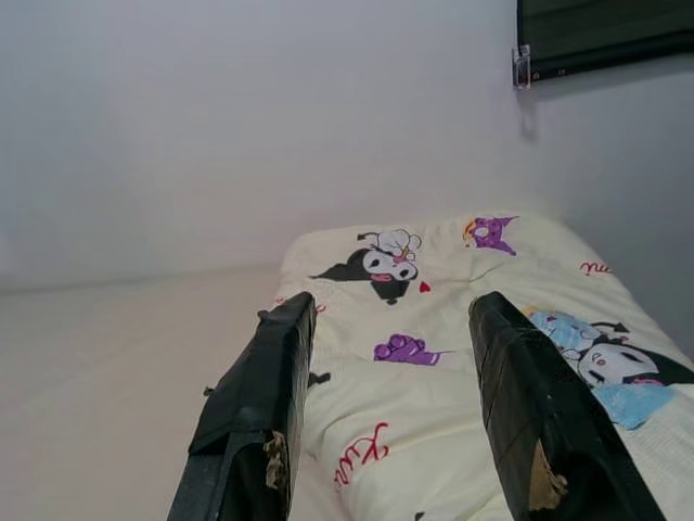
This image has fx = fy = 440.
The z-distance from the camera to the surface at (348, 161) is 38.0 in.
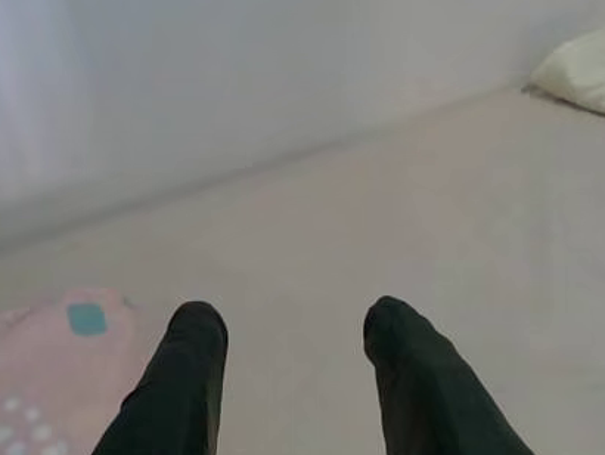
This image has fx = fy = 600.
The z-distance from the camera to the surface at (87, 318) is 20.5 in.
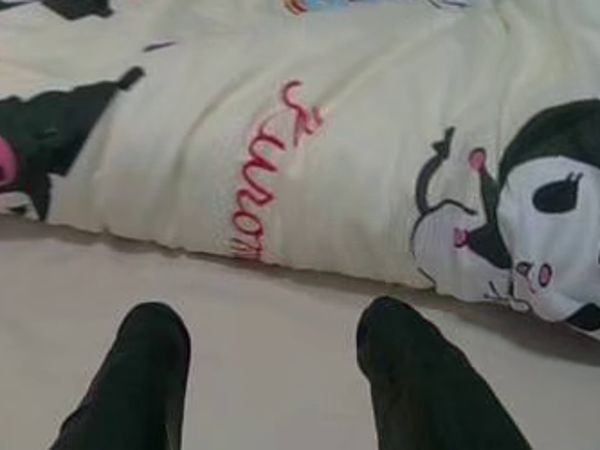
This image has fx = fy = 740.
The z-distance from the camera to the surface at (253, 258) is 18.3 in.
